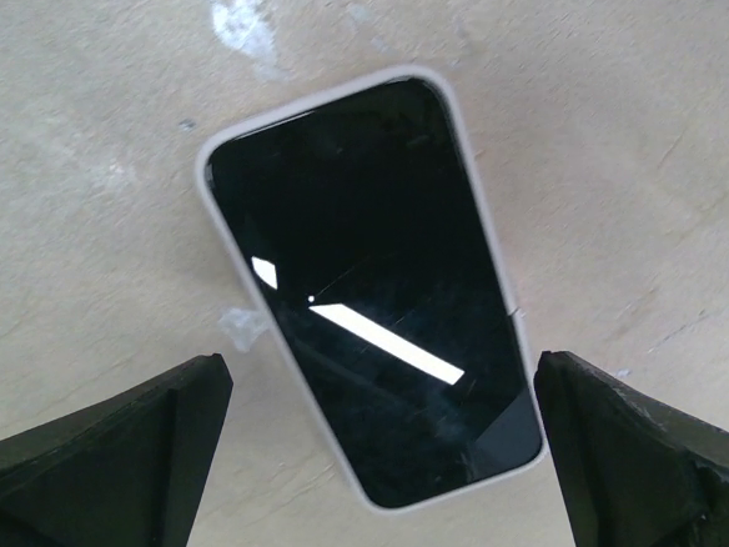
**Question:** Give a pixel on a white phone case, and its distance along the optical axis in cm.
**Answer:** (375, 282), 16.3 cm

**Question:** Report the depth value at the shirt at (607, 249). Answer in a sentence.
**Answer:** I can't tell, because I don't see any shirt.

